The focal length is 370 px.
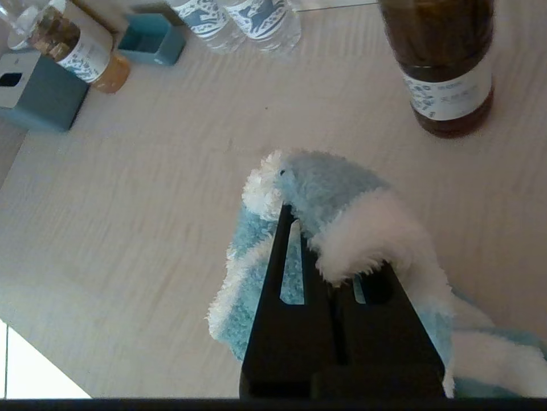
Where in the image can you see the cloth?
[336,200]

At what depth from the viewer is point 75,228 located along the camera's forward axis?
0.58m

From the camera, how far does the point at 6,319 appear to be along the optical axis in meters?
0.60

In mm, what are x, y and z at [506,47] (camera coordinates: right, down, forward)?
(216, -147, 328)

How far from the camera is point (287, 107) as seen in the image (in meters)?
0.44

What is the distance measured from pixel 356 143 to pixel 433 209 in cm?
10.7

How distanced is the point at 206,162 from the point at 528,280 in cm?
37.3

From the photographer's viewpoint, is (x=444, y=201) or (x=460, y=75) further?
(x=444, y=201)

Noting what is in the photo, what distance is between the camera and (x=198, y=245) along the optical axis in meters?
0.44

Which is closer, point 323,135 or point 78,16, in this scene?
point 323,135

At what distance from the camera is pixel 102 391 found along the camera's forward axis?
0.44 metres

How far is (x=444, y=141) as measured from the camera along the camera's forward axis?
332 millimetres

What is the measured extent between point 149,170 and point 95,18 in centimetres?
31.7

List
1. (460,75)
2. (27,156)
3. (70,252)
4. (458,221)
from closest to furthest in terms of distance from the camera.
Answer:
(460,75) < (458,221) < (70,252) < (27,156)

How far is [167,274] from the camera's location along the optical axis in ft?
1.49

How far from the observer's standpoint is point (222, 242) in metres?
0.43

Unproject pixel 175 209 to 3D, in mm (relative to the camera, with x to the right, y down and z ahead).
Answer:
(-127, 5, 484)

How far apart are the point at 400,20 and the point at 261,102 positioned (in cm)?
27.0
